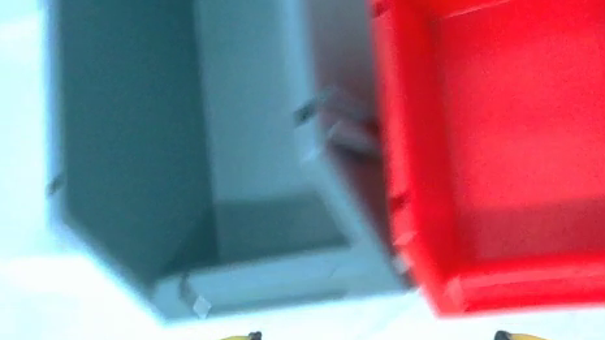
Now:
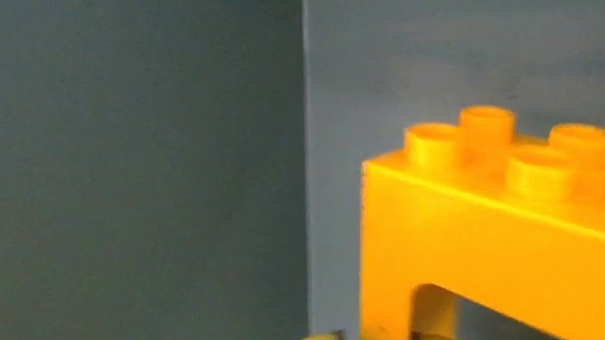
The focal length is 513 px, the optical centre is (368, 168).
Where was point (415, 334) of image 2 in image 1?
on the gripper
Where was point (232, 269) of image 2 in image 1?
[160, 102]
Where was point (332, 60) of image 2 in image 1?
[209, 35]
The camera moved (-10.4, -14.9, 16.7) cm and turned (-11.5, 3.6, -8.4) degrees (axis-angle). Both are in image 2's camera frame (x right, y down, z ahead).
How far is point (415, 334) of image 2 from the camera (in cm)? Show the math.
Match in image 1: it moves with the camera, so can't triangulate
Estimated depth ≈ 8.2 cm
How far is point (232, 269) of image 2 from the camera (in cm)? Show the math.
Match in image 1: (160, 102)
Lens distortion: small
Corrected for the turn = (160, 102) rotated by (11.5, -3.6, 8.4) degrees = (130, -46)
Shift in y = -46 − 269 = -315 px
Pixels from centre = -46 − 168 = -214 px
Depth = (focal length × move down − pixels from centre × move ahead) ÷ shift = (513 × (-14.9) − (-214) × 16.7) ÷ (-315) = (-7643.7 − (-3573.8)) ÷ (-315) = -4069.9 ÷ (-315) = 12.9 cm
